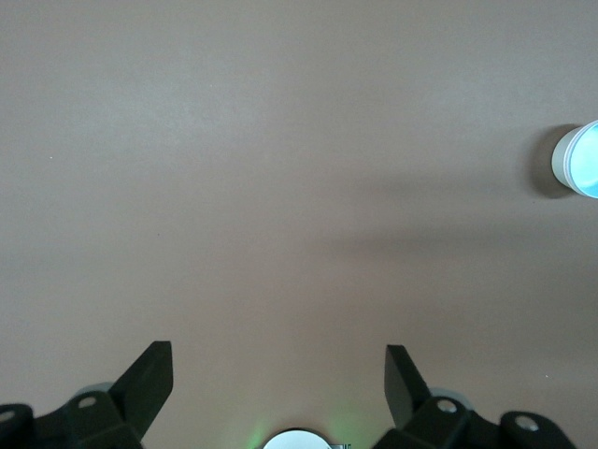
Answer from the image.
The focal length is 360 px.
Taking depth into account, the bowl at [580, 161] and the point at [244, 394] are 678 mm apart.
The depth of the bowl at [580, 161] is 544 mm.
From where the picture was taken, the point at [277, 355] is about 649 mm away.
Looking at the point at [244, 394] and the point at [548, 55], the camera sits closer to the point at [548, 55].
